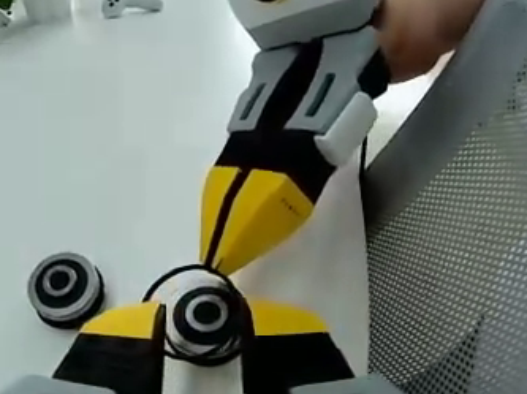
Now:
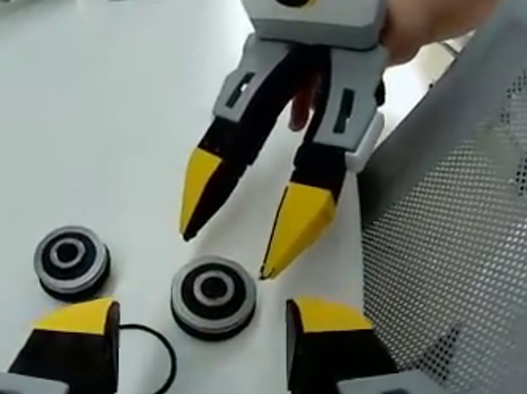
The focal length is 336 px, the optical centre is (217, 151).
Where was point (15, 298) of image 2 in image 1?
[13, 326]
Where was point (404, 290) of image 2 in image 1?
[419, 298]
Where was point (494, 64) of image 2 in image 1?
[498, 47]
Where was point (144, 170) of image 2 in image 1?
[141, 188]
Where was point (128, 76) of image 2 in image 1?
[125, 93]
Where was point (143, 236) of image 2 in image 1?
[139, 258]
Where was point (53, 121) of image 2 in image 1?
[49, 143]
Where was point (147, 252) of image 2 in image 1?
[144, 274]
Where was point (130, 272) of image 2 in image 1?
[127, 296]
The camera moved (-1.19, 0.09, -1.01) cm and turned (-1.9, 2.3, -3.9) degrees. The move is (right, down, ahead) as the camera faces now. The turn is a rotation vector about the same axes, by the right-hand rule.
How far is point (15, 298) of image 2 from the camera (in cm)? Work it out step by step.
In image 1: (13, 326)
Lens distortion: too large to triangulate
Depth ~ 15.3 cm
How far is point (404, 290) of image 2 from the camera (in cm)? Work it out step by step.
In image 1: (419, 298)
Lens distortion: too large to triangulate
Depth ~ 17.6 cm
